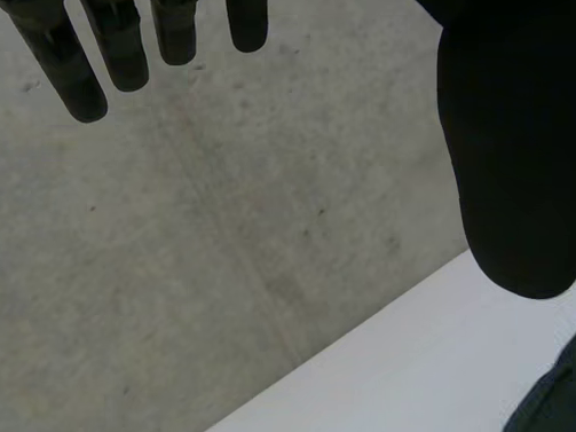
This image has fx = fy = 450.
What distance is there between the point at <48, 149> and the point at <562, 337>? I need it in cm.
58.0 cm
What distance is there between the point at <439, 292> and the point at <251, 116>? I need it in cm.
35.2 cm
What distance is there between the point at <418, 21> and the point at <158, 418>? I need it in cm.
70.7 cm
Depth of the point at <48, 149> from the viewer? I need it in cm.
54.2 cm
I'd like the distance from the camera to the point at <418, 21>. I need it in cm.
73.9 cm
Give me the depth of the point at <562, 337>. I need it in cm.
38.3 cm
